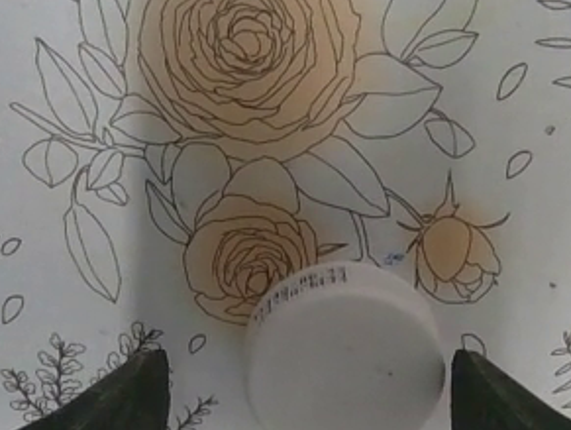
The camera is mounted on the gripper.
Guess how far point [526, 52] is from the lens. about 13.8 centimetres
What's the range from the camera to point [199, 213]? about 14.7 centimetres
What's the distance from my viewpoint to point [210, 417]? about 16.0 centimetres
